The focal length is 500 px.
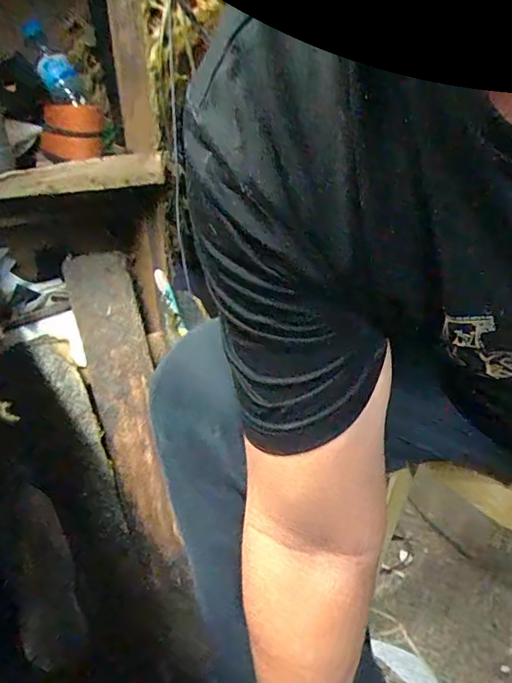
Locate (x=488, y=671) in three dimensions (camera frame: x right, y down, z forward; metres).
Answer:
(0.327, 0.464, 0.701)

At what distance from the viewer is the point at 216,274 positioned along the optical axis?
0.911ft

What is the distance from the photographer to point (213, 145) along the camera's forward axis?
0.24 metres

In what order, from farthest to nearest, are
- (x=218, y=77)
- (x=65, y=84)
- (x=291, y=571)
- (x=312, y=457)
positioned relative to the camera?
(x=65, y=84), (x=291, y=571), (x=312, y=457), (x=218, y=77)

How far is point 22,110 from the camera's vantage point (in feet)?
2.18

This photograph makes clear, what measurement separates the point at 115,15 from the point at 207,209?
524 mm

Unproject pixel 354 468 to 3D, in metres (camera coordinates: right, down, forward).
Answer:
(0.061, 0.079, 0.309)

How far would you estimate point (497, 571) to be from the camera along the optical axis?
0.84 meters

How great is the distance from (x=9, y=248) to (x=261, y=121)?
0.58 metres

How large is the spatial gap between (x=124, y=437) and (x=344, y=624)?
43.8 cm

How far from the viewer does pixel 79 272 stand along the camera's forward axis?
0.70m

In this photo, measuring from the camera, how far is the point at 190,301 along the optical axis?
2.405 feet

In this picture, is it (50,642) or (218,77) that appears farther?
(50,642)

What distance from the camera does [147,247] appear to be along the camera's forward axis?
0.73m

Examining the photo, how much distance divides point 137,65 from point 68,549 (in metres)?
0.59

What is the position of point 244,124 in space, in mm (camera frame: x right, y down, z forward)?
(-5, -100, 231)

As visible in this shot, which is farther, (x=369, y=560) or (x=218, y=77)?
(x=369, y=560)

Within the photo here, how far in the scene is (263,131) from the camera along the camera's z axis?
0.23 meters

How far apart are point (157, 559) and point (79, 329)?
337 millimetres

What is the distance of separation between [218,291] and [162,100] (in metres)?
0.43

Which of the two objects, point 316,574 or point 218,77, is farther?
point 316,574

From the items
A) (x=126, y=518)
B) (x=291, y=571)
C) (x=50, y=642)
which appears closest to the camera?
(x=291, y=571)

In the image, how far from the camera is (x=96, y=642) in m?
0.60
